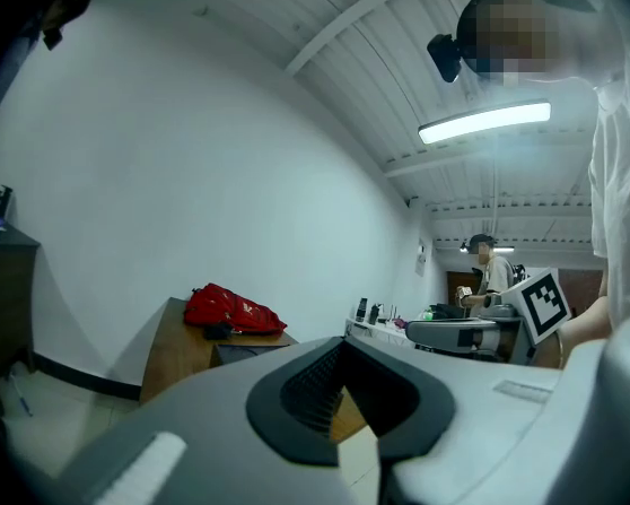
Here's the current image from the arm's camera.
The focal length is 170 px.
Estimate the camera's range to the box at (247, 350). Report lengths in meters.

0.43

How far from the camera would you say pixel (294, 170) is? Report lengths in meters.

1.30

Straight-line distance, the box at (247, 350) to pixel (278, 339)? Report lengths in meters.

0.37

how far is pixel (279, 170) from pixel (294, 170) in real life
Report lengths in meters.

0.13

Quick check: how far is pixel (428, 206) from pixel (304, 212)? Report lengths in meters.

2.75

